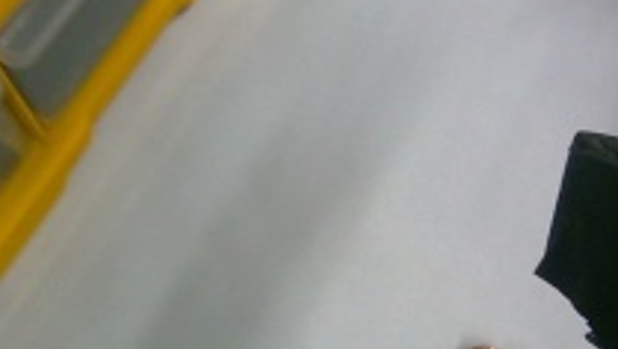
1. camera to the point at column 578, row 128 longer than camera to the point at column 184, row 279? Write 1 for yes and 0 for no.
1
2. camera to the point at column 208, row 36 longer than camera to the point at column 28, row 57? Write 1 for yes and 0 for no.
1
3. Judging from the image, how far is the point at column 28, row 57 from the point at column 116, row 175, in meters?
0.095 m
4. How far is the point at column 560, row 143 from me, looking through this camera, in meters?
0.325 m
5. So is the point at column 116, row 175 further from the camera than 0.15 m, would you say? Write 1 for yes and 0 for no.
1
6. Find the distance between the point at column 285, row 42 and the point at column 208, row 36. I need it in meters.
0.040 m
